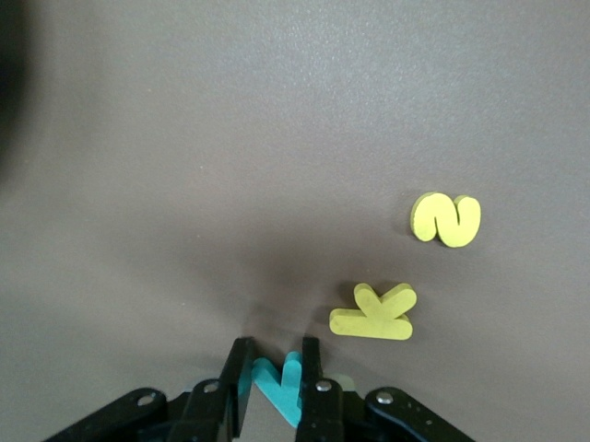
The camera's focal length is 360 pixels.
Query: Checking: how far is the point at [113, 155] from my camera right now?
Result: 14.8 cm
Query: Now find how far the point at [63, 378] is from the point at [426, 302].
Result: 17.2 cm
Query: Tell me the distance from the camera to the point at [196, 82].
Result: 14.1 cm
Query: What's the depth to the point at [371, 222]?
Result: 14.4 cm
Query: Checking: how far is the point at [426, 302] from my camera right now?
Result: 14.7 cm
Query: what depth is the point at [544, 142] at
Result: 13.3 cm
Query: Does the gap between the lens and the point at [64, 330] exceed 7.9 cm?
Result: Yes
